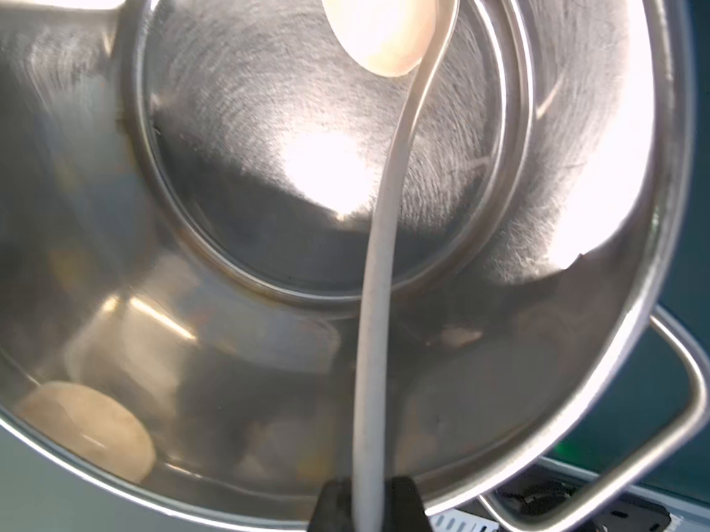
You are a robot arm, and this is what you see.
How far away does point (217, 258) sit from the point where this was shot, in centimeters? 31.8
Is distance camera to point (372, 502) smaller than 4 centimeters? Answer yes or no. no
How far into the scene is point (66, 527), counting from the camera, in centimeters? 49.5
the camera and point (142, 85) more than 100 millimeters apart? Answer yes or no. yes
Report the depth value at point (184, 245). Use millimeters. 308
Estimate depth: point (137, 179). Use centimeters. 28.1
